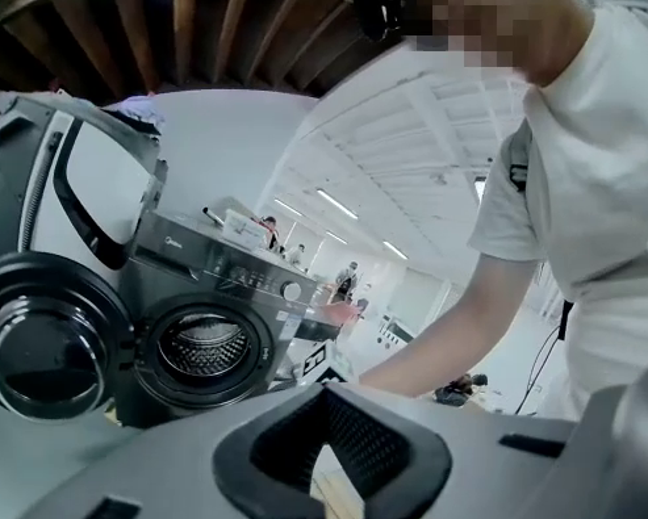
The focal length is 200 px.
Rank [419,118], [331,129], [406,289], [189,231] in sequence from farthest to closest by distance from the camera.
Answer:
[406,289] > [331,129] > [419,118] > [189,231]

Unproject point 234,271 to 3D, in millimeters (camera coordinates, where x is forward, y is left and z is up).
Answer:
(544, 258, -31)

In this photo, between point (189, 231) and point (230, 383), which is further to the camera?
point (230, 383)

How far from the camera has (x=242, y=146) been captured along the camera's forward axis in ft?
5.401

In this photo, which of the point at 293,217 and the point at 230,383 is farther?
the point at 293,217

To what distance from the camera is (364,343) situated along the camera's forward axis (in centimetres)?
331.6

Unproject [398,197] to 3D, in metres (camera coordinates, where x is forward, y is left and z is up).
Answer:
(3.314, -1.290, 1.089)

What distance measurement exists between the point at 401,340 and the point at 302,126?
10.538 ft

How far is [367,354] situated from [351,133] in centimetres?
337.8

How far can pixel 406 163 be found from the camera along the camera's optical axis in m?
2.392

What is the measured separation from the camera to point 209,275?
20.07 inches

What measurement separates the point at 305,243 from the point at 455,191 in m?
4.135

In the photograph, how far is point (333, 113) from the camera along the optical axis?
1.812 m

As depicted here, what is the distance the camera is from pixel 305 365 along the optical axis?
0.275 metres

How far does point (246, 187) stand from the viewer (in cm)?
178.2

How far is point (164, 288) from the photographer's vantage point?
452 mm

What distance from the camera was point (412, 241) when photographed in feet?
15.114

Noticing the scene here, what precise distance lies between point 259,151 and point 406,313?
545.1 cm

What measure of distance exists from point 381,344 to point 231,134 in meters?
3.467

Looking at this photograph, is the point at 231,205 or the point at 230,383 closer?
the point at 230,383

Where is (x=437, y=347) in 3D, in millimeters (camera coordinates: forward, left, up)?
(270, -180, -135)

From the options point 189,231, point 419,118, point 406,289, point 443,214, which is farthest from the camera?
point 406,289

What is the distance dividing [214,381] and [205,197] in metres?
1.540
